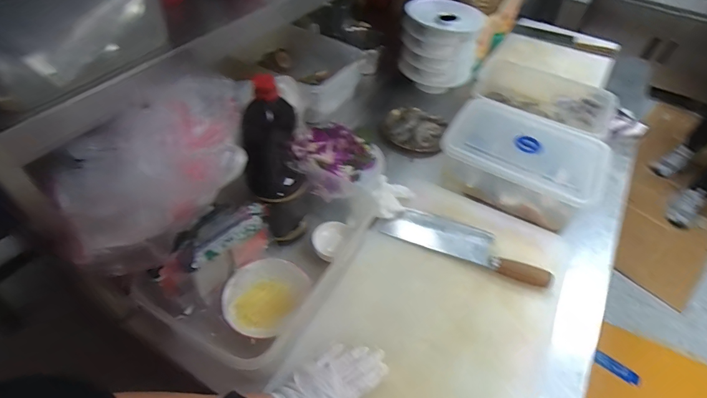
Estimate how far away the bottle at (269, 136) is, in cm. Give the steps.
Endpoints: (267, 73), (276, 200)
Physical size: about 19.4 cm
Size in the image = sqrt((276 - 267)^2 + (200 - 73)^2) = 127 px
Focal length: about 400 px
Distance from the camera = focal length * physical size / size in the image = 400 * 19.4 / 127 = 61.1 cm
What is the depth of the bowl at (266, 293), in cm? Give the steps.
Endpoints: (287, 260), (235, 331)
Physical size: about 13.9 cm
Size in the image = sqrt((287 - 235)^2 + (331 - 260)^2) = 88 px
Distance from the camera = focal length * physical size / size in the image = 400 * 13.9 / 88 = 63.2 cm
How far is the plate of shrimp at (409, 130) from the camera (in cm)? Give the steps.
Endpoints: (382, 121), (441, 138)
Physical size: about 14.8 cm
Size in the image = sqrt((441 - 382)^2 + (138 - 121)^2) = 61 px
Distance from the camera = focal length * physical size / size in the image = 400 * 14.8 / 61 = 97.0 cm
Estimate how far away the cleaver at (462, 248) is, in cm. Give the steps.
Endpoints: (376, 218), (552, 280)
Physical size: about 34.5 cm
Size in the image = sqrt((552 - 376)^2 + (280 - 218)^2) = 187 px
Distance from the camera = focal length * physical size / size in the image = 400 * 34.5 / 187 = 73.8 cm
